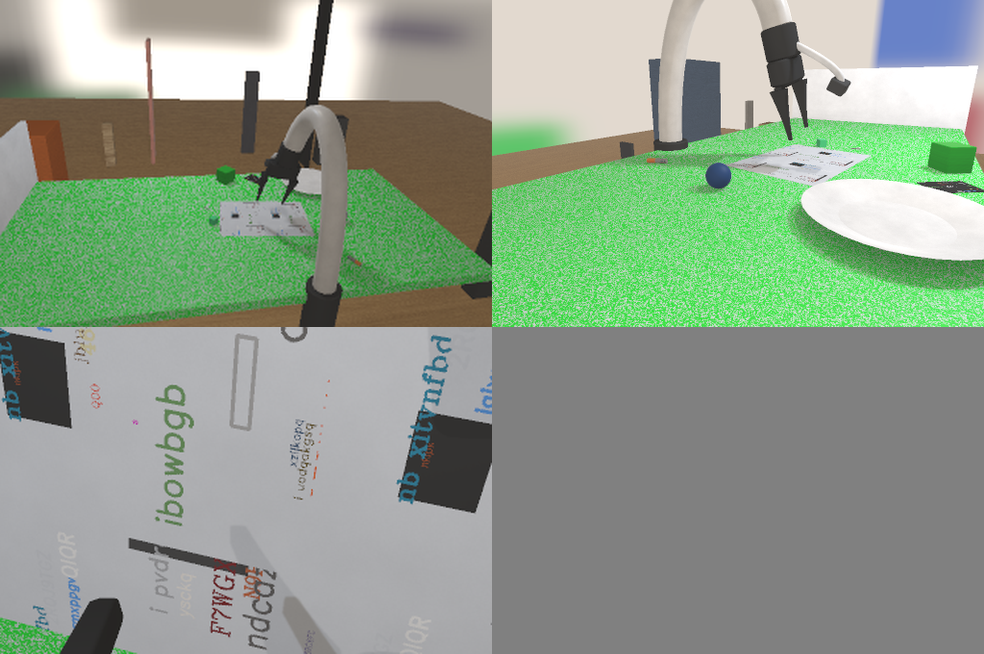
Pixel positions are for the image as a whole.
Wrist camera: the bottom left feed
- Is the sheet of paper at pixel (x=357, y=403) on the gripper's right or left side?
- right
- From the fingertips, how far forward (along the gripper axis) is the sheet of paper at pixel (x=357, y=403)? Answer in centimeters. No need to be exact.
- Estimated 6cm.
